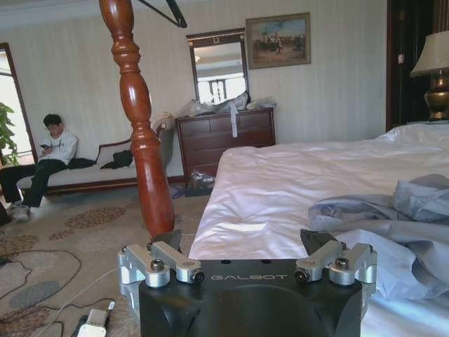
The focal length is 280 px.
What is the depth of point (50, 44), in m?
3.656
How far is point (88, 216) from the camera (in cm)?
286.7
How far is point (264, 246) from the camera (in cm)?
54.7
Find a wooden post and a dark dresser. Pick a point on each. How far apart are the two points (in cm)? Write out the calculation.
Wooden post: pixel (156, 206), depth ≈ 82.0 cm
Dark dresser: pixel (205, 136), depth ≈ 335.5 cm
Difference across the image ≈ 53.6 cm
Depth difference = 335.5 - 82.0 = 253.5 cm
Total distance = √(difference across the image² + depth difference²) = √(53.6² + 253.5²) = 259.1 cm
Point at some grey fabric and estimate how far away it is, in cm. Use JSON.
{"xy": [414, 198], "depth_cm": 47.2}
